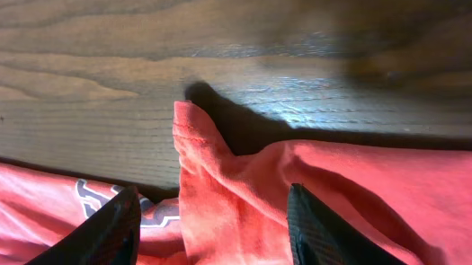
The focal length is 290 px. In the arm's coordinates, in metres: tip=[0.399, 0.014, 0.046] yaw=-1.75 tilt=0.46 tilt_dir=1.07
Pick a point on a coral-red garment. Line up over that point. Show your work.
Coral-red garment: pixel (417, 198)
Going straight down, the gripper lands at: (260, 145)
Offset right in the image ≈ 0.065 m
Offset up in the image ≈ -0.007 m
Image right, in the arm's axes = (cos(yaw), sin(yaw)) = (cos(-1.75), sin(-1.75)) = (-0.178, -0.984)
Image up, in the arm's axes = (-sin(yaw), cos(yaw)) = (0.984, -0.178)
Move = offset right × image right + offset up × image up = 0.065 × (-0.178, -0.984) + (-0.007) × (0.984, -0.178) = (-0.018, -0.063) m
Goal = tip + move = (0.399, 0.014) + (-0.018, -0.063) = (0.381, -0.049) m
Length of the move = √((-0.018)² + (-0.063)²) = 0.066 m
Lined up already (within 0.02 m)? 0.066 ≥ 0.02, so no
